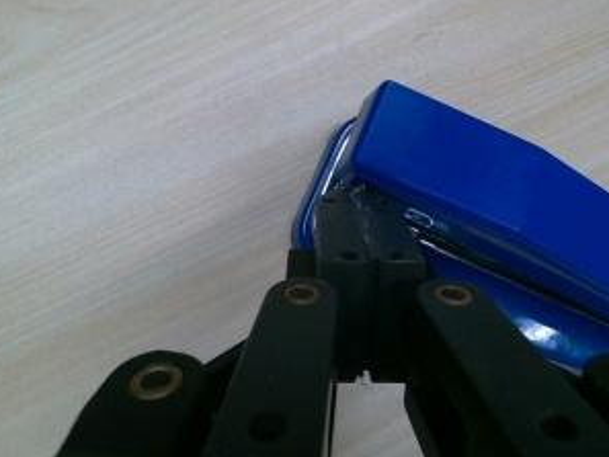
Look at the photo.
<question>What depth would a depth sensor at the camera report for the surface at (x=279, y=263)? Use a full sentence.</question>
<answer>Measured from the camera, the surface at (x=279, y=263) is 5.7 inches away.</answer>
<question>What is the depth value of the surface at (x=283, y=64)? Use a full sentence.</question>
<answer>The surface at (x=283, y=64) appears at a camera distance of 6.2 inches.</answer>
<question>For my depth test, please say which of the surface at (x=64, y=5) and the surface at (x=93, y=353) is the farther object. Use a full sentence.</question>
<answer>Between the surface at (x=93, y=353) and the surface at (x=64, y=5), the one that lies farther from the camera is the surface at (x=64, y=5).</answer>
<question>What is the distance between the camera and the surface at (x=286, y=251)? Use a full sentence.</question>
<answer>Looking through the camera, the surface at (x=286, y=251) is about 5.7 inches away.</answer>
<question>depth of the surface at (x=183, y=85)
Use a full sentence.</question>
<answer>The range from the camera to the surface at (x=183, y=85) is 6.0 inches.</answer>
